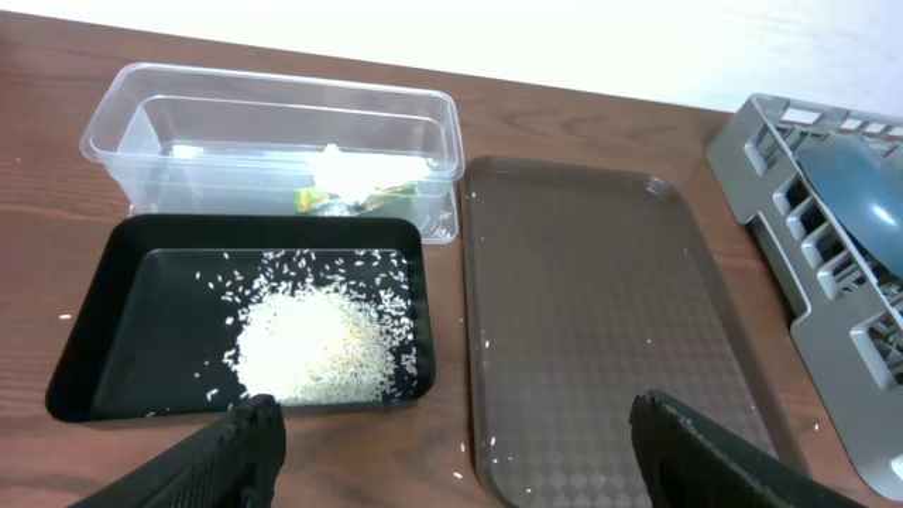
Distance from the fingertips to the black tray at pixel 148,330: 15.4 inches.
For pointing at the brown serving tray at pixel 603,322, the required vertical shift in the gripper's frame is down.
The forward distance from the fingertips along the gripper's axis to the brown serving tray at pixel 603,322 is 12.7 inches.
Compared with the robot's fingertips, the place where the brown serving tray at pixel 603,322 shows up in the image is higher.
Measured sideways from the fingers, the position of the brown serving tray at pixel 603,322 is 6.0 inches right.
